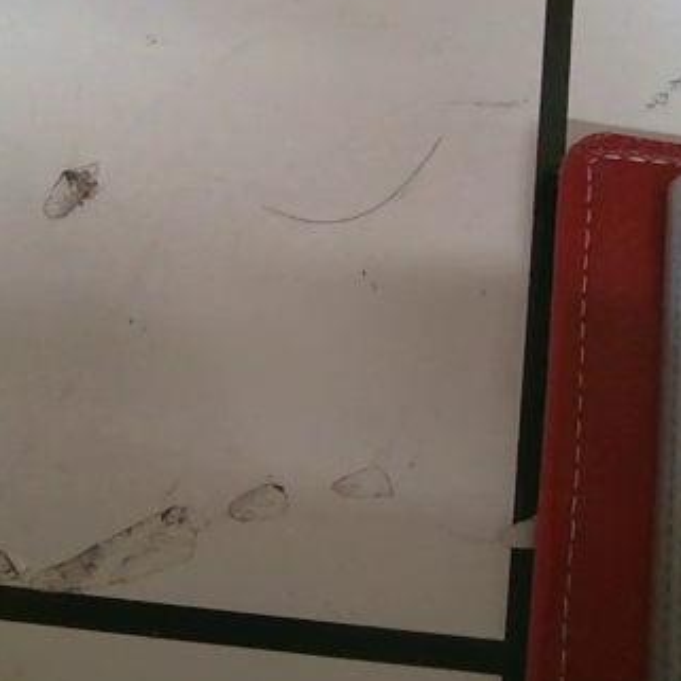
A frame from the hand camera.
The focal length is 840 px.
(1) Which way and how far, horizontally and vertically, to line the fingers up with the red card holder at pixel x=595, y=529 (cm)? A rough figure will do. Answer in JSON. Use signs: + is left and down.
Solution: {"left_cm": -3, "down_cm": 0}
